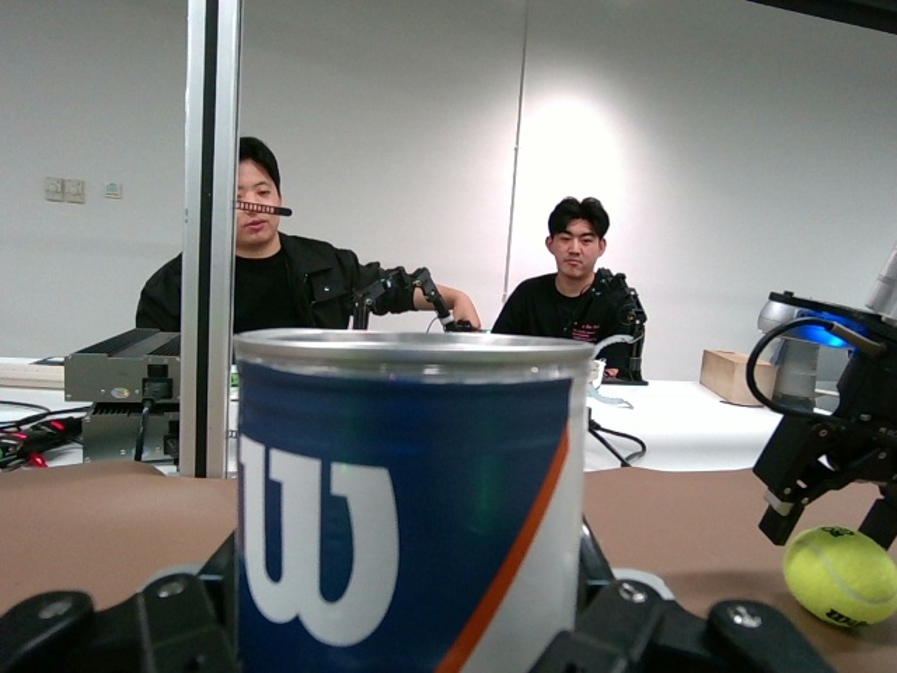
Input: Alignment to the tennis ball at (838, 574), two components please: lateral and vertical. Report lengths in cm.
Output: 27.3cm right, 11.3cm down
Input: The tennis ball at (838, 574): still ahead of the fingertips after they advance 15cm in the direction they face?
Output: Yep
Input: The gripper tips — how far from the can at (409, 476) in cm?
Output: 8.6cm
